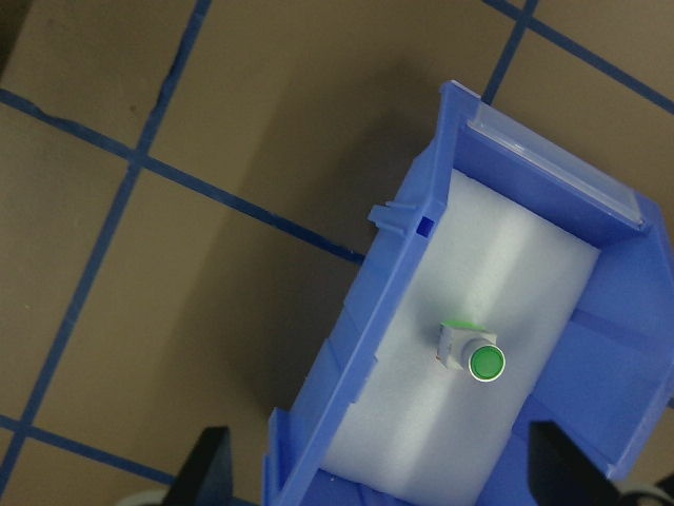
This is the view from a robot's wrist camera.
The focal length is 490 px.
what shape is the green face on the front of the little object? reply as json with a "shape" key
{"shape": "circle"}
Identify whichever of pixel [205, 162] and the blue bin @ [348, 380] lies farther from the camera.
Pixel [205, 162].
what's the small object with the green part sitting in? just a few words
in the blue bin
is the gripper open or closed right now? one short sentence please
the gripper is open.
